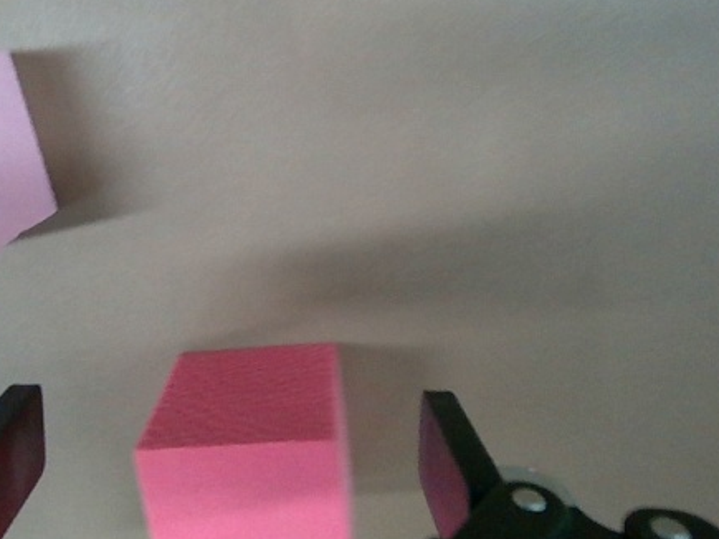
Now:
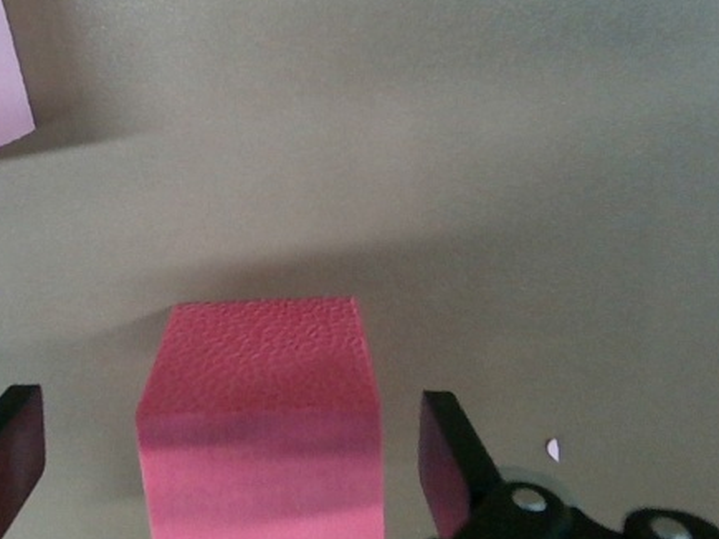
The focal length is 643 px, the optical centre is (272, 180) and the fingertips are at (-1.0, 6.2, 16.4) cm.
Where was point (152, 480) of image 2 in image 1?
[150, 502]
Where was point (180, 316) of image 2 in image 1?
[182, 364]
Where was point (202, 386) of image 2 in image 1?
[193, 424]
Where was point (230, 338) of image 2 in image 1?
[221, 382]
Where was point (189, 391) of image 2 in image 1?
[182, 428]
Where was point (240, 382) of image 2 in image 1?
[223, 421]
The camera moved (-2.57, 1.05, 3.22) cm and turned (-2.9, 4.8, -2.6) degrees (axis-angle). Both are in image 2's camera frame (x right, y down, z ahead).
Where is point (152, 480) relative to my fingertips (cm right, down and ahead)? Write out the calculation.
In image 1: (150, 502)
Lens distortion: small
Corrected for the turn = (150, 502) rotated by (2.9, -4.8, 2.6) degrees = (83, 461)
Shift in x = 83 - 152 = -69 px
Pixels from centre = 83 - 272 = -189 px
Depth = (focal length * move right - pixels from centre * move ahead) / shift = (643 * (-2.57) - (-189) * 3.22) / (-69) = (-1652.51 - (-608.58)) / (-69) = -1043.93 / (-69) = 15.1 cm
Right of the camera = (x - centre x) * depth / focal length = (152 - 272) * 15.1 / 643 = -2.8 cm
Down from the camera = (y - centre y) * depth / focal length = (480 - 180) * 15.1 / 643 = 7.0 cm
From the fingertips = (right, down, depth) - fingertips = (-2.8, 7.0, 15.1) - (-1.0, 6.2, 16.4) = (-1.8, 0.8, -1.3) cm
Would the fingertips close on that exact spot? yes
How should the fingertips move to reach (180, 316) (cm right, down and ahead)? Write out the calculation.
In image 1: (182, 364)
Lens distortion: small
Corrected for the turn = (182, 364) rotated by (2.9, -4.8, 2.6) degrees = (120, 326)
Shift in x = 120 - 180 = -60 px
Pixels from centre = 120 - 272 = -152 px
Depth = (focal length * move right - pixels from centre * move ahead) / shift = (643 * (-2.57) - (-152) * 3.22) / (-60) = (-1652.51 - (-489.44)) / (-60) = -1163.07 / (-60) = 19.4 cm
Right of the camera = (x - centre x) * depth / focal length = (180 - 272) * 19.4 / 643 = -2.8 cm
Down from the camera = (y - centre y) * depth / focal length = (316 - 180) * 19.4 / 643 = 4.1 cm
From the fingertips = (right, down, depth) - fingertips = (-2.8, 4.1, 19.4) - (-1.0, 6.2, 16.4) = (-1.8, -2.1, 3.0) cm
Would the fingertips close on that exact spot? no
